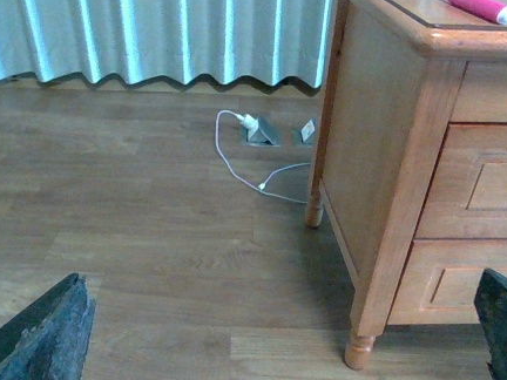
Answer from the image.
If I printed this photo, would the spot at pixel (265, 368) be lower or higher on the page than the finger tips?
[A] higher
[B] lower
B
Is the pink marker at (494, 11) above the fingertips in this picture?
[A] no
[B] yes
B
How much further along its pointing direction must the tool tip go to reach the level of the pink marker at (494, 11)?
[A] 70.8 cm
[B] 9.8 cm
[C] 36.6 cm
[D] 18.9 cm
C
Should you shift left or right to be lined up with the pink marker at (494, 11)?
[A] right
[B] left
A
